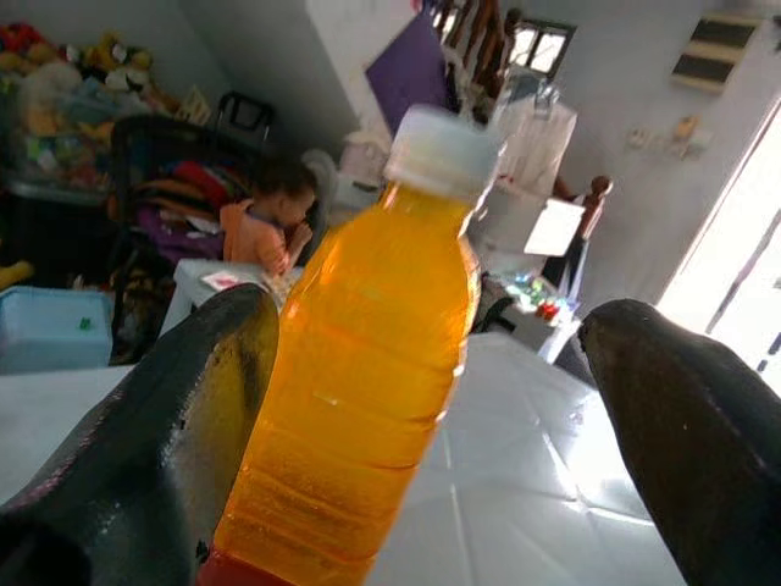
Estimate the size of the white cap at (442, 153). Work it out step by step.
Actual span ≈ 2.4 cm
Edge pixels: (396, 138), (496, 171)
Span in the image = √((496 − 396)² + (171 − 138)²) = 105 px
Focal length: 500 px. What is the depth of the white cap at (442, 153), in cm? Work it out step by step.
Distance from the camera = focal length × actual span ÷ span in the image = 500 × 2.4 ÷ 105 = 11.4 cm
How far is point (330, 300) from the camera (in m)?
0.116
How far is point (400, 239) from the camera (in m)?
0.116
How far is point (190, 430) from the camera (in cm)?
6.3
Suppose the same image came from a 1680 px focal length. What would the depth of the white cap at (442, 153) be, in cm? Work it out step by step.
Distance from the camera = focal length × actual span ÷ span in the image = 1680 × 2.4 ÷ 105 = 38.4 cm
